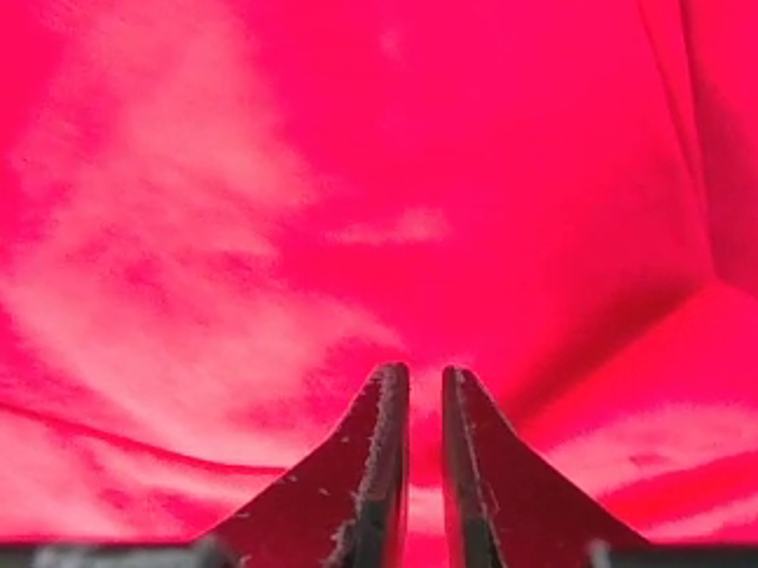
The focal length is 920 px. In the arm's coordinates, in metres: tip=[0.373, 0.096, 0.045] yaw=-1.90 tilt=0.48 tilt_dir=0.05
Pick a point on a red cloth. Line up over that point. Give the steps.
Red cloth: pixel (494, 36)
Going straight down, the gripper lands at: (454, 303)
Offset right in the image ≈ 0.007 m
Offset up in the image ≈ 0.051 m
Image right, in the arm's axes = (cos(yaw), sin(yaw)) = (cos(-1.90), sin(-1.90)) = (-0.323, -0.946)
Image up, in the arm's axes = (-sin(yaw), cos(yaw)) = (0.946, -0.323)
Move = offset right × image right + offset up × image up = 0.007 × (-0.323, -0.946) + 0.051 × (0.946, -0.323) = (0.046, -0.023) m
New position = tip + move = (0.373, 0.096) + (0.046, -0.023) = (0.419, 0.073) m
Length of the move = √(0.046² + (-0.023)²) = 0.051 m
Lined up already (within 0.02 m)? 0.051 ≥ 0.02, so no
